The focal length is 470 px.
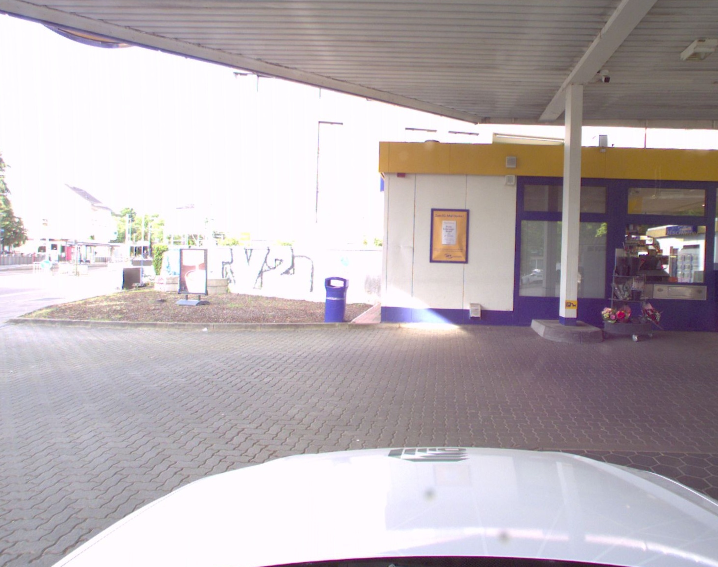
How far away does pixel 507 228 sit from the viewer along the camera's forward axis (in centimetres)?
901

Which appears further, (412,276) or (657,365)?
(412,276)

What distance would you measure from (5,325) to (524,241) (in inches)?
468

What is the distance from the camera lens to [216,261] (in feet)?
66.8

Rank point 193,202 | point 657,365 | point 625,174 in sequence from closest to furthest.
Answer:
point 657,365 < point 625,174 < point 193,202

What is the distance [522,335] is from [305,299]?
941cm

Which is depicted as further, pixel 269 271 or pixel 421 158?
pixel 269 271

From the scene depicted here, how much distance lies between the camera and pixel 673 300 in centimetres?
852

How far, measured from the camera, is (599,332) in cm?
751

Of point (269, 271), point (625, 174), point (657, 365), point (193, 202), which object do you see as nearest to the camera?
point (657, 365)

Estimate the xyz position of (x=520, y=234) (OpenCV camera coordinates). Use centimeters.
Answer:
(322, -95, 899)

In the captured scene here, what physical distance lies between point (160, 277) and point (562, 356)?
57.2 feet

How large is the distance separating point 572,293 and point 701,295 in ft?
9.53

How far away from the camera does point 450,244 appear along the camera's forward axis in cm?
911

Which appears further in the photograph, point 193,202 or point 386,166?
point 193,202

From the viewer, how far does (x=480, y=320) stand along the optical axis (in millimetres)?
9173

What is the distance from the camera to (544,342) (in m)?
7.55

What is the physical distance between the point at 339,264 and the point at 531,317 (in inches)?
294

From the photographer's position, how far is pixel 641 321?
7.59 metres

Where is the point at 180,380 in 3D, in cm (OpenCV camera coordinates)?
(-215, 117, 627)

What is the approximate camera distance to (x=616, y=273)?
25.5 feet

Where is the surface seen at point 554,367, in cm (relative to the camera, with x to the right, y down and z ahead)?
(263, 111, 609)

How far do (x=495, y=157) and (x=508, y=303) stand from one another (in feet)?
9.29
